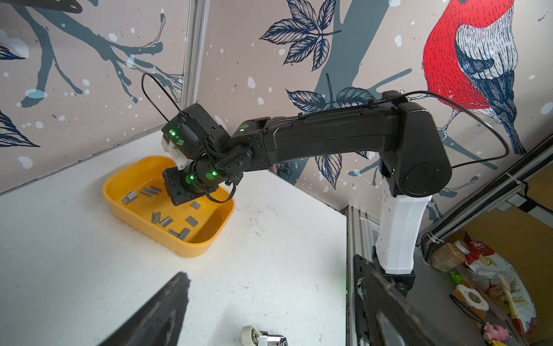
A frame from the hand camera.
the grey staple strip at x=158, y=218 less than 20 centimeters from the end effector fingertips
No.

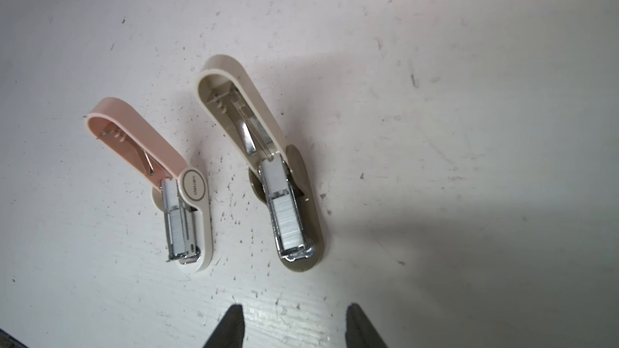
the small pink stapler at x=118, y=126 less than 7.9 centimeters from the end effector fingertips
No.

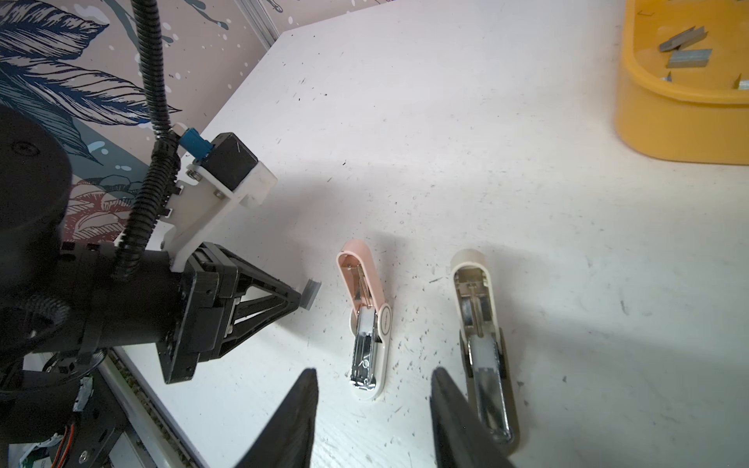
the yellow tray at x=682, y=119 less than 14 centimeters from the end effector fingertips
No.

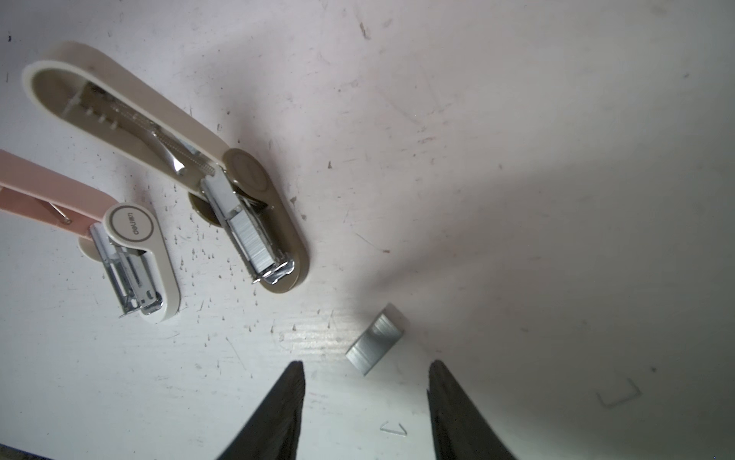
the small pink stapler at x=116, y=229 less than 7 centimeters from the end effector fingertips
No.

